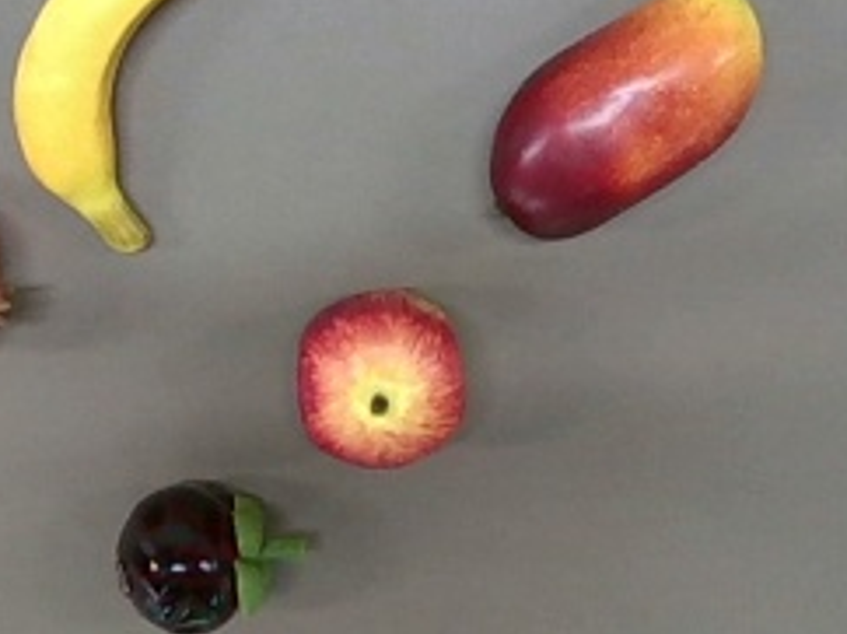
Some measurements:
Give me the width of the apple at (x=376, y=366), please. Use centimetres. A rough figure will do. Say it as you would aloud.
six centimetres
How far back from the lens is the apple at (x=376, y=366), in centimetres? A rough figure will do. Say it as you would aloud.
fifty-two centimetres
